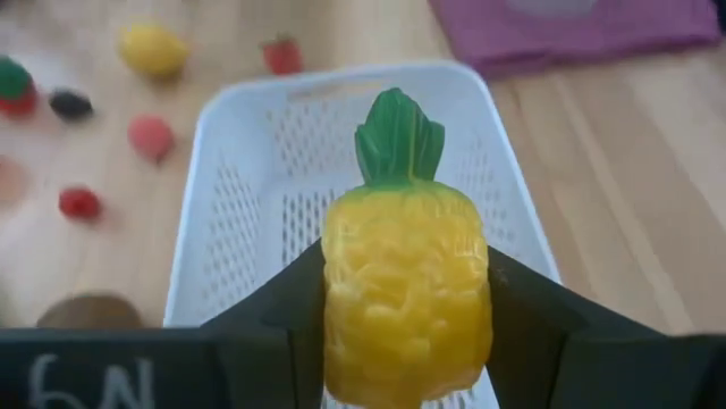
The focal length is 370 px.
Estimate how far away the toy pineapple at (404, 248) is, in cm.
8.9
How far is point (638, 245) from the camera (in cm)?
23.5
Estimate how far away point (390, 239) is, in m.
0.083
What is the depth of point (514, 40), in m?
0.324
